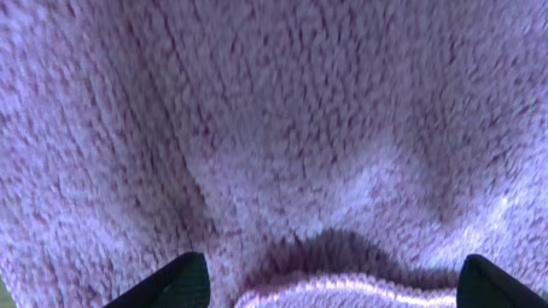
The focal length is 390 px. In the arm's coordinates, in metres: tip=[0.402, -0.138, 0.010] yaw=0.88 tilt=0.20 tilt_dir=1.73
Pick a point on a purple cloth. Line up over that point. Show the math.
Purple cloth: at (339, 99)
Spot straight below the gripper: (318, 231)
Gap right in the picture ≈ 0.005 m
Gap up in the picture ≈ 0.039 m
Picture right, in the arm's axes = (cos(yaw), sin(yaw)) = (cos(0.88), sin(0.88)) = (0.637, 0.771)
Picture up, in the arm's axes = (-sin(yaw), cos(yaw)) = (-0.771, 0.637)
Move = gap right * picture right + gap up * picture up = 0.005 * (0.637, 0.771) + 0.039 * (-0.771, 0.637) = (-0.027, 0.029) m
New position = tip + move = (0.402, -0.138) + (-0.027, 0.029) = (0.375, -0.109) m
Length of the move = sqrt((-0.027)^2 + 0.029^2) = 0.040 m
Already lined up (within 0.02 m)? 0.040 >= 0.02, so no
